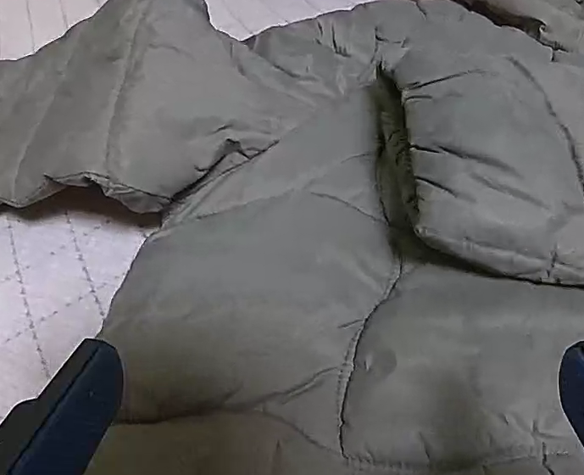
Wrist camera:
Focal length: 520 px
How much distance lies between the spot at pixel (107, 333) and the spot at pixel (90, 403), point to point in centimeters? Round it.
about 9 cm

the depth at the spot at pixel (550, 255) in centimeters? Round it.
about 17 cm

Of the two, the spot at pixel (90, 403) and the spot at pixel (295, 384), which one is farther back?
the spot at pixel (295, 384)

Straight-line distance, the spot at pixel (447, 371) to the spot at pixel (295, 384) in centimeters? Round it.
about 5 cm

The spot at pixel (550, 255) to the spot at pixel (381, 382), how far in centimeters? Round it.
about 8 cm

